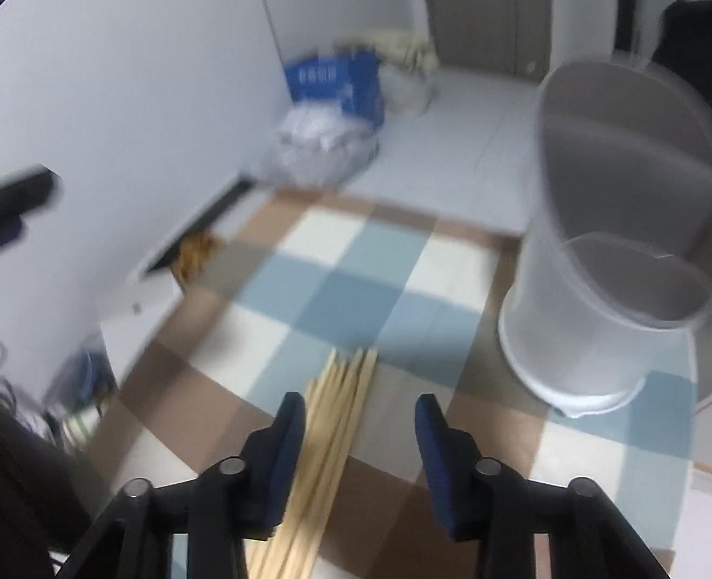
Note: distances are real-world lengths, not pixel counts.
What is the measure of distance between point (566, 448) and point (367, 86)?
50.60 inches

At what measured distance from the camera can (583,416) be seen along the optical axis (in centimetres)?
15.7

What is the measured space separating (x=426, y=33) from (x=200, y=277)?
2.354 metres

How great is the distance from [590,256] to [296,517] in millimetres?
191

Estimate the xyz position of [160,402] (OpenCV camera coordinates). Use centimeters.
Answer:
(-14.7, 8.1, 20.7)

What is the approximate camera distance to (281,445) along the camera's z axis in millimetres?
82

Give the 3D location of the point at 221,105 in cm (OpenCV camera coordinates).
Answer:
(-43.6, -60.4, 89.8)

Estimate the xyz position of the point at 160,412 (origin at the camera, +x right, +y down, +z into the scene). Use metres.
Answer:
(-0.144, 0.087, 0.201)

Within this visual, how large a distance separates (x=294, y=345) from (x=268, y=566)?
0.146 metres

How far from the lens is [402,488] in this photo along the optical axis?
15.5cm

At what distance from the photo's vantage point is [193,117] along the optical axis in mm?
837

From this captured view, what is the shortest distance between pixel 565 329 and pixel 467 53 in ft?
7.904

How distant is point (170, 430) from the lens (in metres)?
0.191

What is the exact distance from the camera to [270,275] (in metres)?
0.269

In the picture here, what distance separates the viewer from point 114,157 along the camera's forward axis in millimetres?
670

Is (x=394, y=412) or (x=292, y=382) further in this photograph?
(x=292, y=382)

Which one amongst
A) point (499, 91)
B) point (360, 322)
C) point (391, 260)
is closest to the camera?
point (360, 322)

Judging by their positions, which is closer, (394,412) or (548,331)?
(548,331)

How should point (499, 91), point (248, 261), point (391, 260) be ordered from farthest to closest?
point (499, 91) > point (248, 261) > point (391, 260)

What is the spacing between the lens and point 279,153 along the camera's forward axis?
1.057 m

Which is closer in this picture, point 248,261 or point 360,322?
point 360,322

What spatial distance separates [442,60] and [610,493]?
8.284 ft

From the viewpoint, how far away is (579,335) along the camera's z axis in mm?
119
